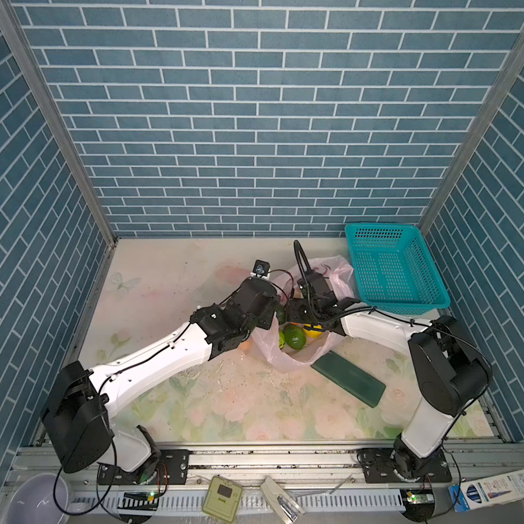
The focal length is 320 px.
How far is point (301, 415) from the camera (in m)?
0.835
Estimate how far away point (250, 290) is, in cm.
57.8
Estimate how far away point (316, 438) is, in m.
0.807
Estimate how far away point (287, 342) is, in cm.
92.7
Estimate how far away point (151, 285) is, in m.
1.098
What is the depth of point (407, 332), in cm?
53.1
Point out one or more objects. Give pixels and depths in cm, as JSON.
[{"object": "aluminium mounting rail", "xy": [348, 456], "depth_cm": 78.5}]
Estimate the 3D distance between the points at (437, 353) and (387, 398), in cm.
43.3
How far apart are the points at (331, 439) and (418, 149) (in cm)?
88.2
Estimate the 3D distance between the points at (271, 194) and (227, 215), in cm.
18.2
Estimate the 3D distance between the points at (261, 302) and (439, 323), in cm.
29.8
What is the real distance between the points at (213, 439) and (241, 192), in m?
0.761
